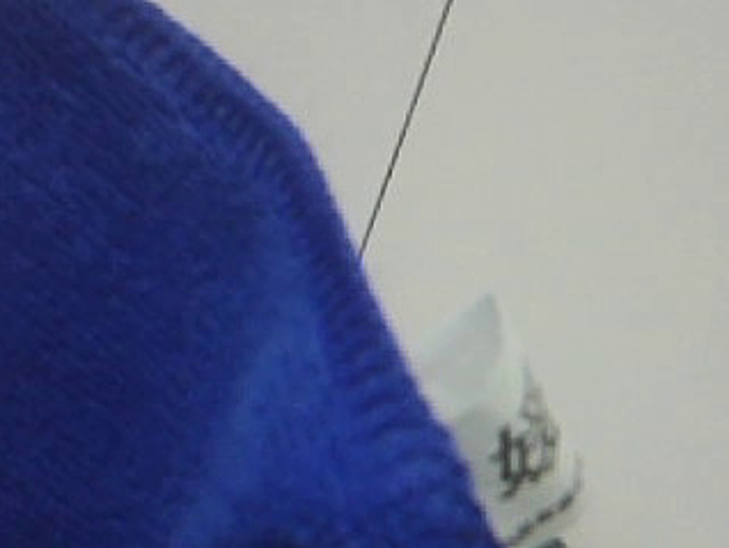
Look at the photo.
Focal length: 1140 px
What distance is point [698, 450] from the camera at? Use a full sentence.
The distance between the lens and point [698, 450] is 83.4 cm.
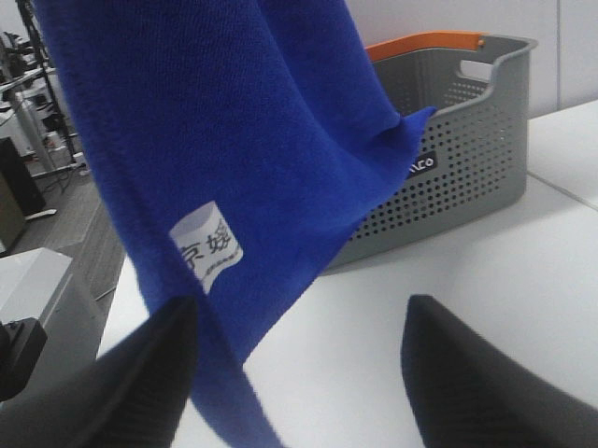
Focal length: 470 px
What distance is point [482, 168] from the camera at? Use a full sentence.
The distance between the lens and point [482, 168] is 52.6 cm.
